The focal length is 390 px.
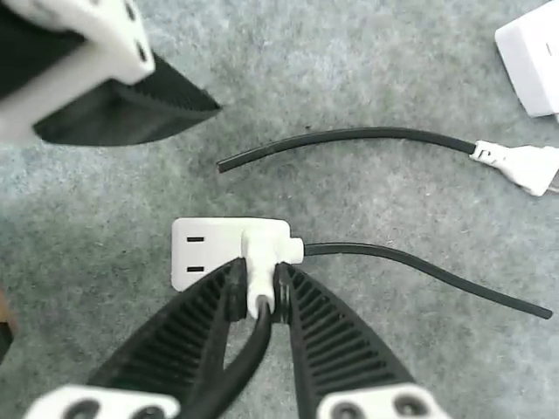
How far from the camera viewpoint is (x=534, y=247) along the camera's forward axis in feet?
0.654

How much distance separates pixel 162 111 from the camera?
97mm

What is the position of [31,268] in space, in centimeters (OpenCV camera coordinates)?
(-10.8, 2.5, 16.6)

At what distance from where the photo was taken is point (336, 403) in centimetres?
7.5

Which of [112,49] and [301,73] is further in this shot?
[301,73]

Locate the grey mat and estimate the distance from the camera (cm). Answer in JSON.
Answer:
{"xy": [105, 200], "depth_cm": 17.4}

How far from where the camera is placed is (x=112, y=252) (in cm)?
17.2

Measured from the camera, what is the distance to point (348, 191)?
18.9 centimetres

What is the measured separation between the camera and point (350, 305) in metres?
0.184

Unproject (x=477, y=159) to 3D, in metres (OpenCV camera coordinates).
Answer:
(0.093, -0.025, 0.194)

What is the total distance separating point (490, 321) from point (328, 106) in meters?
0.131

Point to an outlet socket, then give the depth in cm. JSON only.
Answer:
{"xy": [200, 253], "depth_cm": 16.2}

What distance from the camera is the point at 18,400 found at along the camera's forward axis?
0.530ft

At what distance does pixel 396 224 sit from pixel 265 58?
102 mm

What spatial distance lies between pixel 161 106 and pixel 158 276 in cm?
9.9

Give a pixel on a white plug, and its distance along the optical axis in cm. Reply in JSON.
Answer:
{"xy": [266, 243], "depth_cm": 14.5}

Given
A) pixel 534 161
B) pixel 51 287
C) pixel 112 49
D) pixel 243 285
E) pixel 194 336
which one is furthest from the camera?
pixel 534 161

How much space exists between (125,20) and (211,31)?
0.392 feet

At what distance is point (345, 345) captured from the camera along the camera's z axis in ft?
0.306

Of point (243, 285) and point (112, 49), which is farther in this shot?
point (243, 285)
